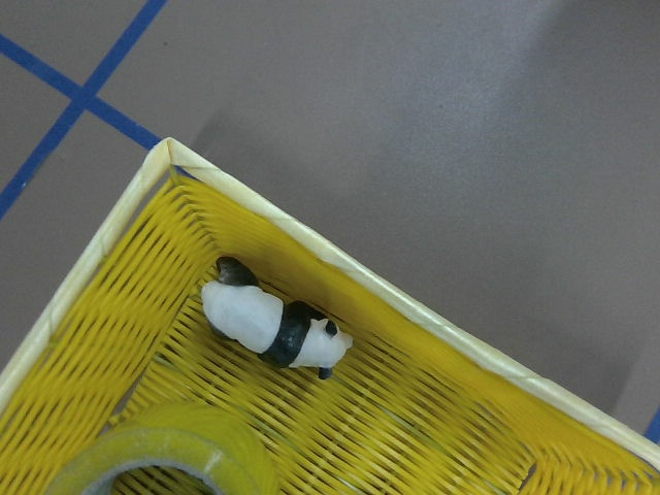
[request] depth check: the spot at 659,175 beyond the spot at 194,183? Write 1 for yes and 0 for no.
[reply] 1
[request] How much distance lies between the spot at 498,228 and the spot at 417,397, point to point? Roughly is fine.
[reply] About 114 millimetres, straight-line.
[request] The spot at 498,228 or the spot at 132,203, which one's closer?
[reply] It looks like the spot at 132,203 is nearer.
